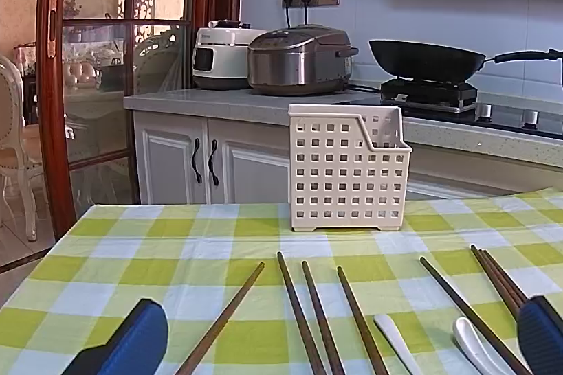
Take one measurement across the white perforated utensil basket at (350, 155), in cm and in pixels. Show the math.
Real size ~ 14.3 cm
Edge pixels: (289, 167), (408, 167)
Size in the image = 408 - 289 = 119 px
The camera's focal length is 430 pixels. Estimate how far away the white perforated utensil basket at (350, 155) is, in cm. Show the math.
Distance from the camera = focal length * real size / size in the image = 430 * 14.3 / 119 = 51.7 cm
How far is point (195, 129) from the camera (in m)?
1.152
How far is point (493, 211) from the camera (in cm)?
62.1
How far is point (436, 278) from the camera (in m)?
0.422
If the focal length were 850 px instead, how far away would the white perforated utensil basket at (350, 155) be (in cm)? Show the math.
Distance from the camera = focal length * real size / size in the image = 850 * 14.3 / 119 = 102.1 cm
